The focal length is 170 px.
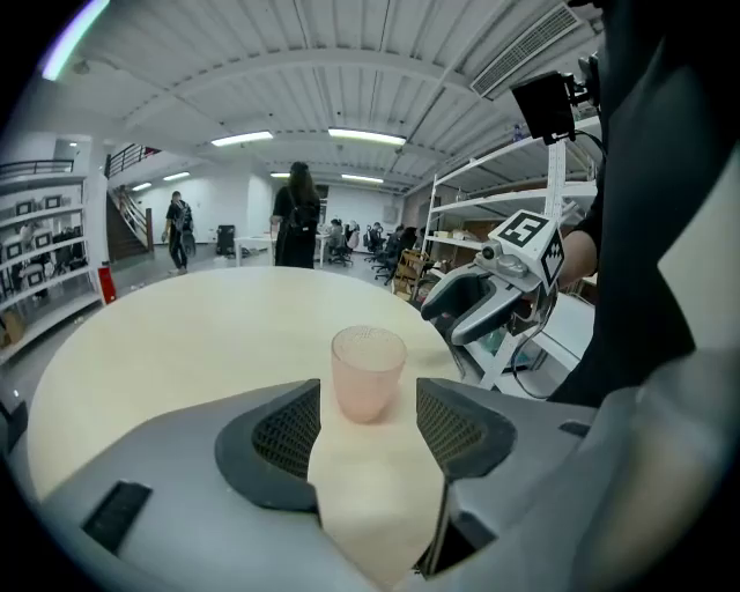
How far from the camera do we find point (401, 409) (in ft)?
0.687

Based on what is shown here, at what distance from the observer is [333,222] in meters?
4.515

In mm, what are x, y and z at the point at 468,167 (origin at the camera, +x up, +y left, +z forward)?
(1406, -1065, 1522)

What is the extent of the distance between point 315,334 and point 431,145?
422.9 centimetres

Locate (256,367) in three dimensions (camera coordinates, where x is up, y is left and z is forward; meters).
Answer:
(-0.117, 0.187, 0.239)

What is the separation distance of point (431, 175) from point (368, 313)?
520.3 cm

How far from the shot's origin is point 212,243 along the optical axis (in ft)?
13.981

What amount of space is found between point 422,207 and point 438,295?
3836 mm

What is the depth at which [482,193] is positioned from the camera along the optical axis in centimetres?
215.4

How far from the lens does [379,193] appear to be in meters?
5.208

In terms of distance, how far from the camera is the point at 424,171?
14.367ft

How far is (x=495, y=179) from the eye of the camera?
5.355 feet

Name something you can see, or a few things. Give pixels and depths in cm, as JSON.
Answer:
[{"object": "cup", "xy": [368, 374], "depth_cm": 14.2}]

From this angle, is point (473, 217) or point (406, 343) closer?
point (406, 343)

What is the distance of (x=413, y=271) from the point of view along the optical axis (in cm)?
287.2

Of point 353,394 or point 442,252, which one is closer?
point 353,394

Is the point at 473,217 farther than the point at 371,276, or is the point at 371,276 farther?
the point at 371,276

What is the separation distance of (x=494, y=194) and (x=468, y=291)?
2641 millimetres
